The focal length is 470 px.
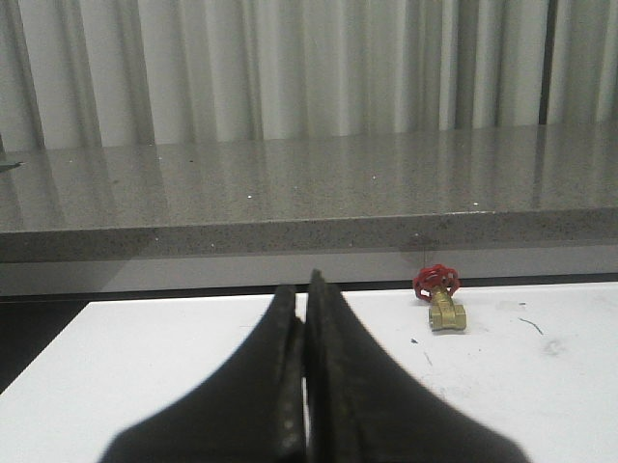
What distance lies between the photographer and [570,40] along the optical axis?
3.682ft

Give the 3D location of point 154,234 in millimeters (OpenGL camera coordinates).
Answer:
(-190, -30, -584)

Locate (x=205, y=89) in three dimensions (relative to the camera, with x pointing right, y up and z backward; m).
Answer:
(-0.260, 0.301, -1.180)

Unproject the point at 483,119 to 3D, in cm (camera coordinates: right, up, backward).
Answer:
(42.9, 22.5, -117.6)

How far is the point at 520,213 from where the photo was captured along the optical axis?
1.796 ft

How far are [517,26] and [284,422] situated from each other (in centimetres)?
125.0

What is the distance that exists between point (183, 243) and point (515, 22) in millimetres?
960

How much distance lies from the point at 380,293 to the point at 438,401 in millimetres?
515

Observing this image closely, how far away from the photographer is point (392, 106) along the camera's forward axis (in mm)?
1178

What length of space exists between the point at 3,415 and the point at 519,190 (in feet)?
2.017

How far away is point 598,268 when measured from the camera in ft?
1.878

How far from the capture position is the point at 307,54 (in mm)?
1177

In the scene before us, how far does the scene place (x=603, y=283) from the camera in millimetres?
563

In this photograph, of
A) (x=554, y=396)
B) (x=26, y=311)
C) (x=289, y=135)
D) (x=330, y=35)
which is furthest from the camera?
(x=289, y=135)

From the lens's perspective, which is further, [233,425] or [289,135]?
[289,135]

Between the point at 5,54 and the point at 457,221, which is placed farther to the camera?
the point at 5,54

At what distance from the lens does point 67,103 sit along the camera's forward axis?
1.201 metres

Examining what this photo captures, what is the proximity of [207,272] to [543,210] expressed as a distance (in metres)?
0.408

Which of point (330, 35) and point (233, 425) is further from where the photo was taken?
point (330, 35)

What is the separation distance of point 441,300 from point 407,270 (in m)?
0.093

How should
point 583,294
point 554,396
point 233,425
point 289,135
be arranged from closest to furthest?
point 233,425, point 554,396, point 583,294, point 289,135

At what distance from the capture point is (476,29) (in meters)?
1.122

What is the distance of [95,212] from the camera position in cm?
65.4
